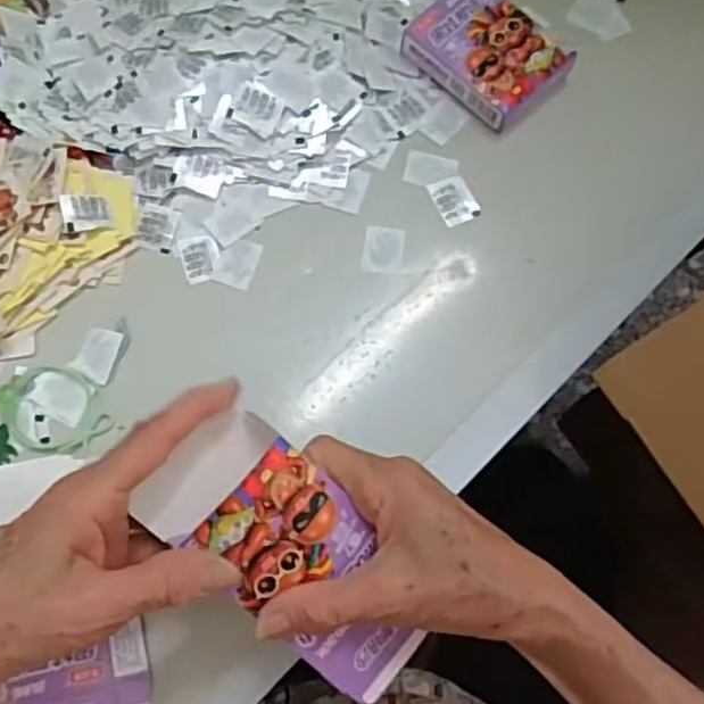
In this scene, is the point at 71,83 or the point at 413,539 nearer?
the point at 413,539

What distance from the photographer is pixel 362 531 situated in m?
0.322

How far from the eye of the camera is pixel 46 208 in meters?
0.429

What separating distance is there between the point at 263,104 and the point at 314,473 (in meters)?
0.256

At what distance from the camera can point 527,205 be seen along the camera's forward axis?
0.519 m

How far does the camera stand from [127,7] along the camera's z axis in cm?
48.5

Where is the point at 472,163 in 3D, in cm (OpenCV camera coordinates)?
(8.5, -13.4, 53.5)

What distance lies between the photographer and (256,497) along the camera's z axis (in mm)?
300

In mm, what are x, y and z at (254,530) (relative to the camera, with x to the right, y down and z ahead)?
(-41, 75, 303)

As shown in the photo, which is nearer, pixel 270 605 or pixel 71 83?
pixel 270 605

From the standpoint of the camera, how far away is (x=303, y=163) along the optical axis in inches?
18.31

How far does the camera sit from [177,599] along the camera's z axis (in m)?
0.279

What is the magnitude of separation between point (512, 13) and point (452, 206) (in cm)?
13.6

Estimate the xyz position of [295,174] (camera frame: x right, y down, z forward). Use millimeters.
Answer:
(-37, -112, 465)

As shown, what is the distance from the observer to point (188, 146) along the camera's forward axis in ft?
1.494

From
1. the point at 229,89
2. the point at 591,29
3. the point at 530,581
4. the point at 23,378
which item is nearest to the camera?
the point at 530,581

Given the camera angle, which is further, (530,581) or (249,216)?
(249,216)

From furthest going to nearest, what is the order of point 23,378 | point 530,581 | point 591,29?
point 591,29 → point 23,378 → point 530,581

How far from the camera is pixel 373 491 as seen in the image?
1.016 ft

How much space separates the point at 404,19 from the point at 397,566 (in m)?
0.375

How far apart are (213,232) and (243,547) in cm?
22.2

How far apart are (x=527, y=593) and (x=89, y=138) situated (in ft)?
1.203

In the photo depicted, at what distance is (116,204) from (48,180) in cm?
4.2
